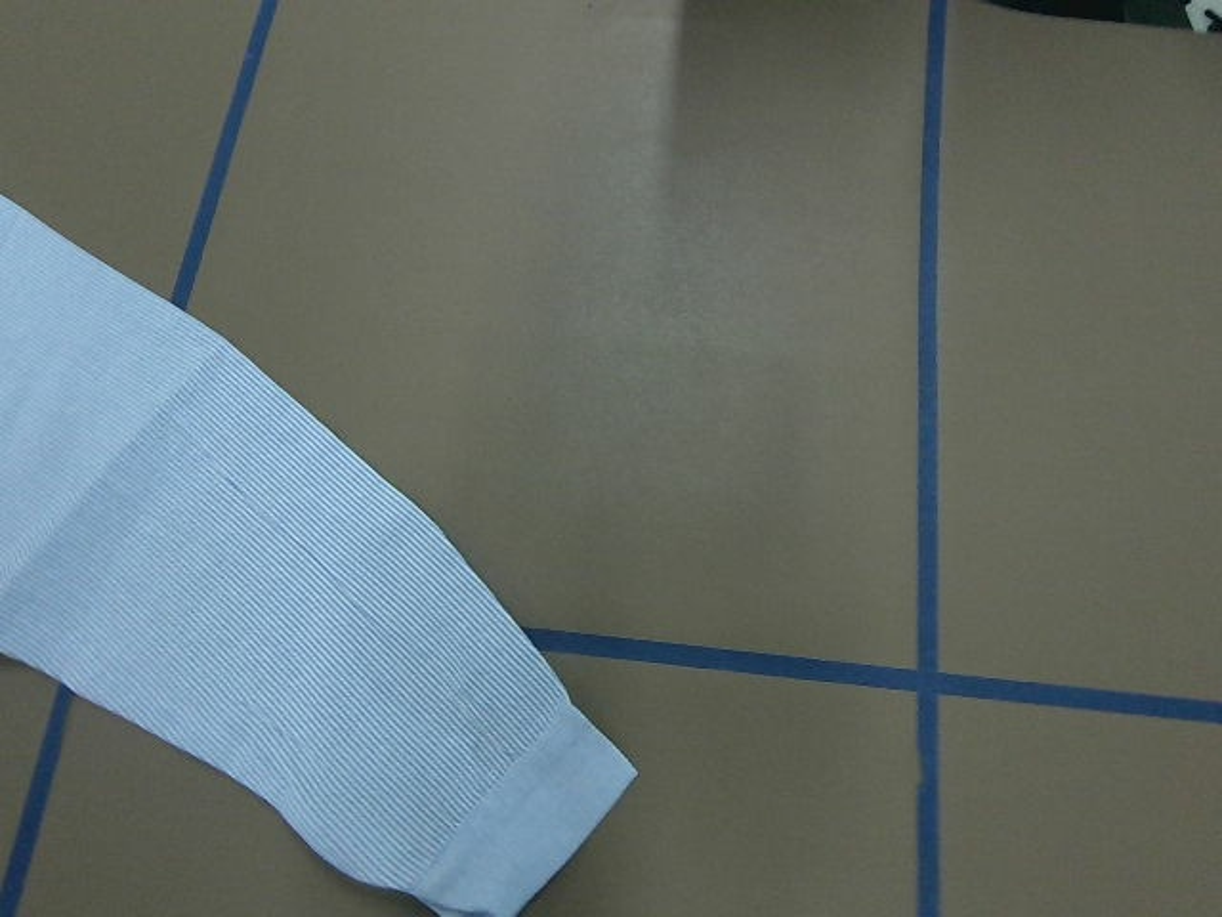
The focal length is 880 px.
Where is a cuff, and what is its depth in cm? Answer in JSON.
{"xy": [558, 791], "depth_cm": 39.7}
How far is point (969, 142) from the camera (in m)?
0.504
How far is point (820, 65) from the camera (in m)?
0.520
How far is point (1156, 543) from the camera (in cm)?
43.3
